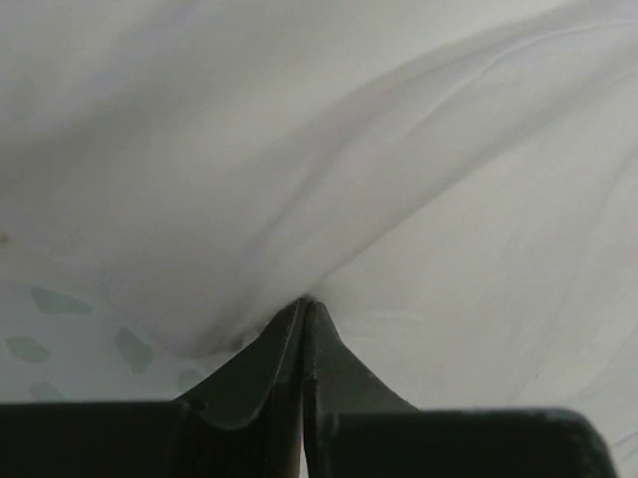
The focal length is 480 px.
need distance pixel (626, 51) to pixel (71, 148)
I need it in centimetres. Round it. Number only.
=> 17
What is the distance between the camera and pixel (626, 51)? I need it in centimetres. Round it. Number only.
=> 16
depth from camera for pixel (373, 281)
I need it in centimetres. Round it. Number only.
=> 16
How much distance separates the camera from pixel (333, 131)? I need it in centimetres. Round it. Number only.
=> 13
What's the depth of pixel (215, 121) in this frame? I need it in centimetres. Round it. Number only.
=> 12
